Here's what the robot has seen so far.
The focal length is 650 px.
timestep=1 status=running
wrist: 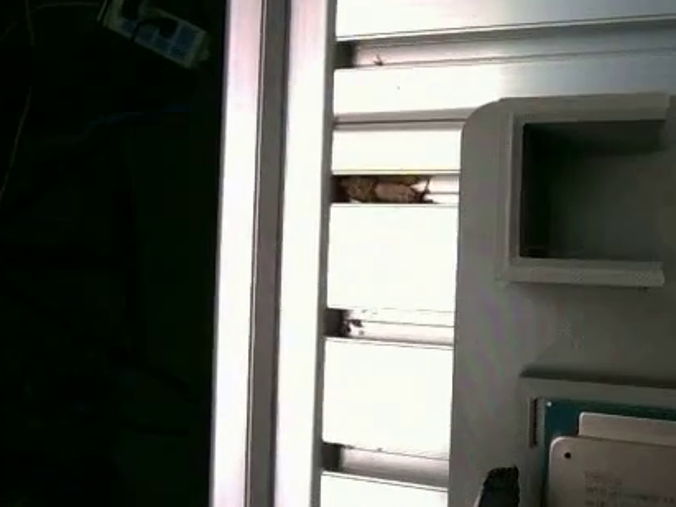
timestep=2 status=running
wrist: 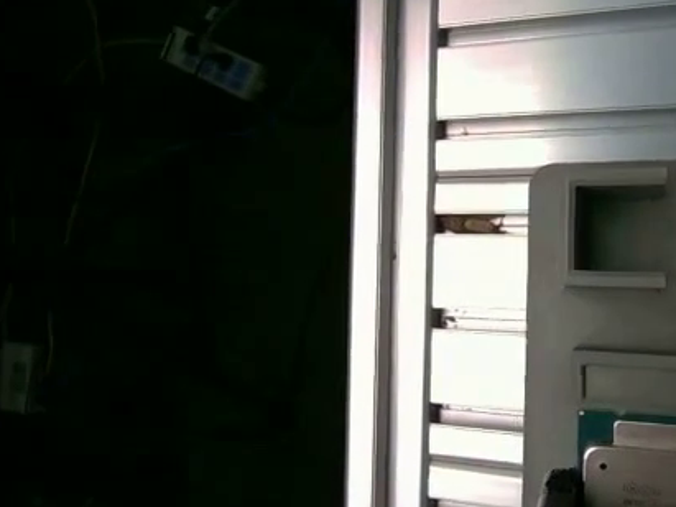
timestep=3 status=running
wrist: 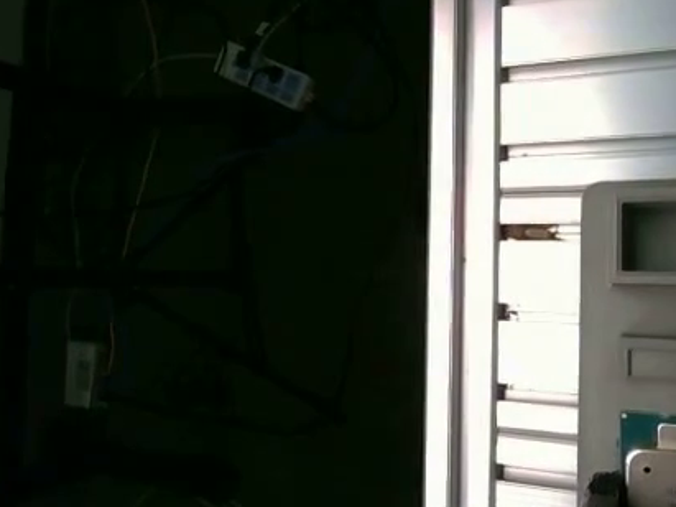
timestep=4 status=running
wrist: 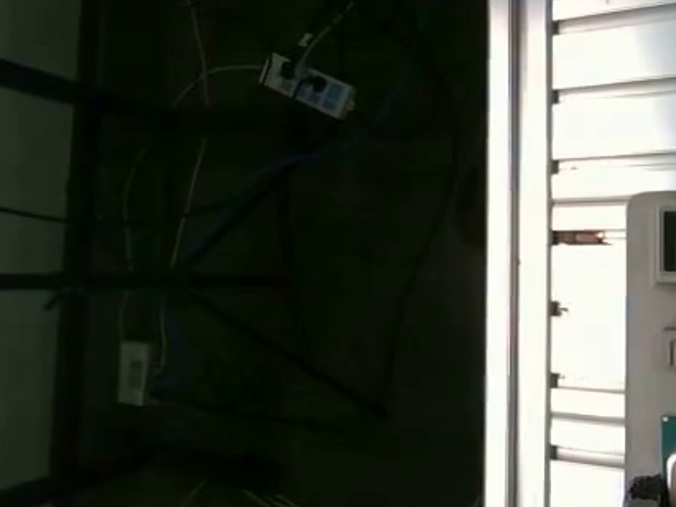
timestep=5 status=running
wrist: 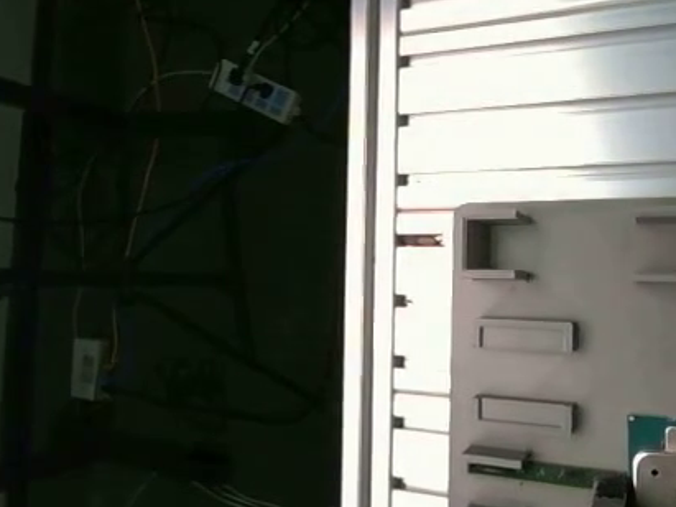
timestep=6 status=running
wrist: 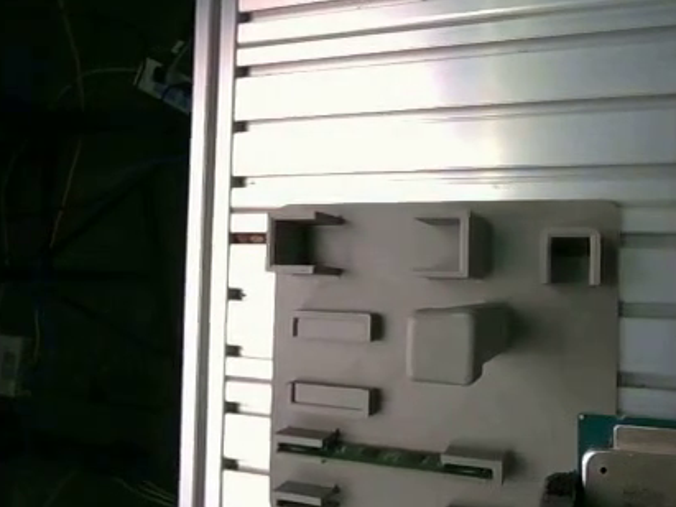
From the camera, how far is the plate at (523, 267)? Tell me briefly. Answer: Close to 34.5cm.
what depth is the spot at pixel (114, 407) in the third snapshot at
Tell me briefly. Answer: Looks like 134.1cm.
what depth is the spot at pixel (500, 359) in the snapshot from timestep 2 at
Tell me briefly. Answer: Somewhere near 23.7cm.
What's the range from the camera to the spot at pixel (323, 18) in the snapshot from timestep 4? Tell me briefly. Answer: It's about 129.0cm away.
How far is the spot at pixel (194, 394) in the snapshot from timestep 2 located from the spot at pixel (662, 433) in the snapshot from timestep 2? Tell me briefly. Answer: Looks like 113.0cm.
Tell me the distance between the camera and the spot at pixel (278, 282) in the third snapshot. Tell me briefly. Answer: I'd say 122.2cm.
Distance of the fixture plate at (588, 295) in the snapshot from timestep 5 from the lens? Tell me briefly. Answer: Around 33.7cm.
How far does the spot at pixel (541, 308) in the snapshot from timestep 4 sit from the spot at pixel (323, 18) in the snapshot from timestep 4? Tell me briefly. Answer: I'd say 109.0cm.
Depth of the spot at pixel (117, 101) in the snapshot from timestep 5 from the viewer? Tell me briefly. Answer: 145.1cm or so.
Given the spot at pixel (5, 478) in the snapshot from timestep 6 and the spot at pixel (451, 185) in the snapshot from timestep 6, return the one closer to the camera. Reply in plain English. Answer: Should be the spot at pixel (451, 185) in the snapshot from timestep 6.
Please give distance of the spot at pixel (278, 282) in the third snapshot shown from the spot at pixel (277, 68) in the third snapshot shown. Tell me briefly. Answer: Just about 40.8cm.
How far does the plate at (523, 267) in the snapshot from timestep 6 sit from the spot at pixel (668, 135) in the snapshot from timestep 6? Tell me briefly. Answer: Straight line: 10.0cm.
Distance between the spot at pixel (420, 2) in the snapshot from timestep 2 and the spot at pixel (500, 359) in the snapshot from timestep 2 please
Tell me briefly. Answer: The distance is about 14.2cm.
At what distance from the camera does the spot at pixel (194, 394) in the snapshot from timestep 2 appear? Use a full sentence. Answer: The camera is 119.6cm from the spot at pixel (194, 394) in the snapshot from timestep 2.
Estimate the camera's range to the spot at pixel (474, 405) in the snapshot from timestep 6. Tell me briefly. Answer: Depth: 35.1cm.
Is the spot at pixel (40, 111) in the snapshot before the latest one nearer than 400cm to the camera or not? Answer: yes
